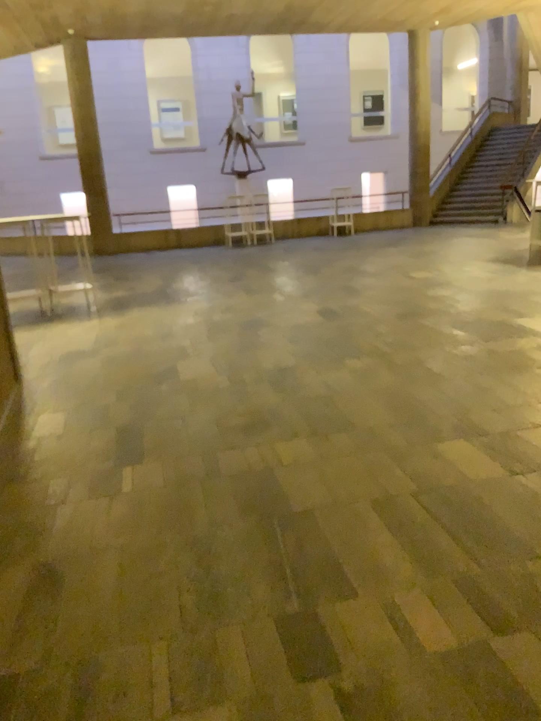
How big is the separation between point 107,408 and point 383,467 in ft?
6.55

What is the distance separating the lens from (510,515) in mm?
2520

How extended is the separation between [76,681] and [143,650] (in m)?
0.21

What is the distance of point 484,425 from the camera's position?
3439 mm

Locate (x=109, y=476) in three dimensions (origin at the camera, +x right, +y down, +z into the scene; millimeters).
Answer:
(-819, 634, 3117)

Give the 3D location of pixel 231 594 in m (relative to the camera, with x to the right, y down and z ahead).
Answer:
(-0.14, 0.86, 2.15)

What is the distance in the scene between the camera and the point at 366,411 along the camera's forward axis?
375 centimetres

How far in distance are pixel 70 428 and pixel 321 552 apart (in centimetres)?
206

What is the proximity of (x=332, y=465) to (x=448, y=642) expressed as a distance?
4.18ft

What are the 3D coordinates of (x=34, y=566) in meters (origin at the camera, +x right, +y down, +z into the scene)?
(-0.93, 0.85, 2.41)

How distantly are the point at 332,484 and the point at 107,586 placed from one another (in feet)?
3.69

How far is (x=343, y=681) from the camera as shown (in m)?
1.75

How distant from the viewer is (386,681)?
1.73 metres

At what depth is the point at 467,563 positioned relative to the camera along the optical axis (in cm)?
222

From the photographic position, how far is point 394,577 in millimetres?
2176

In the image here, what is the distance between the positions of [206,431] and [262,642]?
70.1 inches

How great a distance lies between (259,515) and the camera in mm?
2650

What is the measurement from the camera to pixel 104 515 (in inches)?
108
